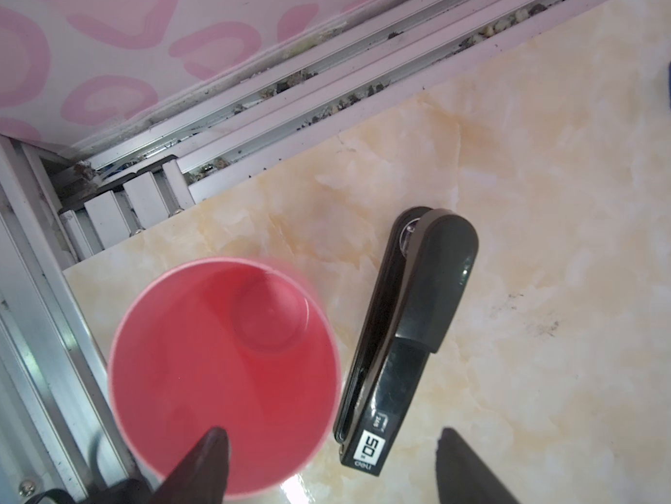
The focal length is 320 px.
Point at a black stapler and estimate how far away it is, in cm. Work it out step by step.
Pixel: (409, 333)
Opposite edges: (359, 470), (444, 209)
Apparent size = √((444 − 359)² + (470 − 209)²) = 274 px
True size ≈ 14.3 cm
Depth = focal length × true size ÷ apparent size = 320 × 14.3 ÷ 274 = 16.7 cm
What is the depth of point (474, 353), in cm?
21.8
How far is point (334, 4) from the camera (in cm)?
23.4
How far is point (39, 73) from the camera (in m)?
0.179
